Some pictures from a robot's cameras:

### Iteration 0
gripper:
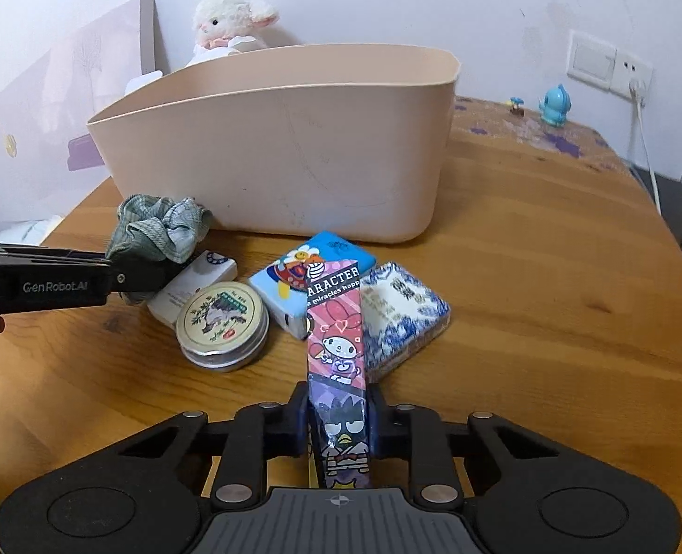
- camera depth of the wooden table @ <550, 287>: 21.2 centimeters

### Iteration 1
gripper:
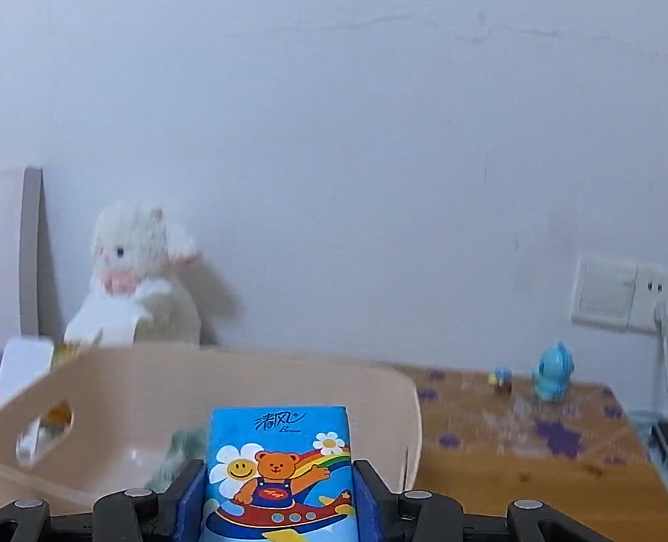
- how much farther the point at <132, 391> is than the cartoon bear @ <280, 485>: 31.0 centimeters
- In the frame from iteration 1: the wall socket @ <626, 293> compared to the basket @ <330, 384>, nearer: the basket
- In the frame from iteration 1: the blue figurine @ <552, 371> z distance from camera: 57.6 centimeters

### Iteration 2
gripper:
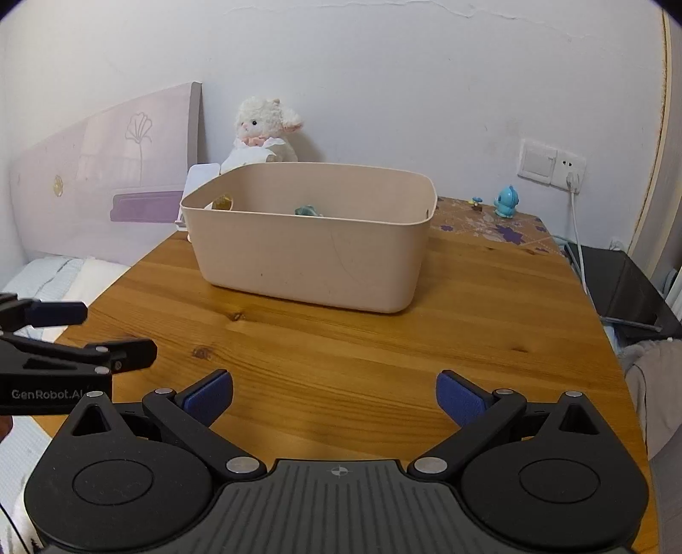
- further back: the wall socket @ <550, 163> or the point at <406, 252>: the wall socket @ <550, 163>
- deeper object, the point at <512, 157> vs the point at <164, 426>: the point at <512, 157>
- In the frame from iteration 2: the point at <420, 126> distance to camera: 60.8 centimeters
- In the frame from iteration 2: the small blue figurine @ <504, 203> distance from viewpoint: 59.7 centimeters
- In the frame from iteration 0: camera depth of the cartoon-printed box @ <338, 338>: 12.5 centimeters
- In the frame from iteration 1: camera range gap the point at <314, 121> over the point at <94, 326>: 9.3 centimeters
